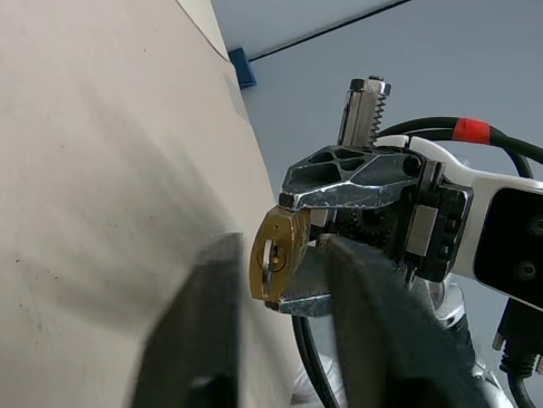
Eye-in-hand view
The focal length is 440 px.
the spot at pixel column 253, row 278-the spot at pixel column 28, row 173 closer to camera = spot at pixel column 253, row 278
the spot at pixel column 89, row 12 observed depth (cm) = 21.7
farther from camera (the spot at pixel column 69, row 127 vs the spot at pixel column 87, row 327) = spot at pixel column 69, row 127
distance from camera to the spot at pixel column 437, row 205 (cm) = 15.6
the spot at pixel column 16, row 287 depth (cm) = 11.1
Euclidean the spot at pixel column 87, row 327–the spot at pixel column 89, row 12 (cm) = 16.1
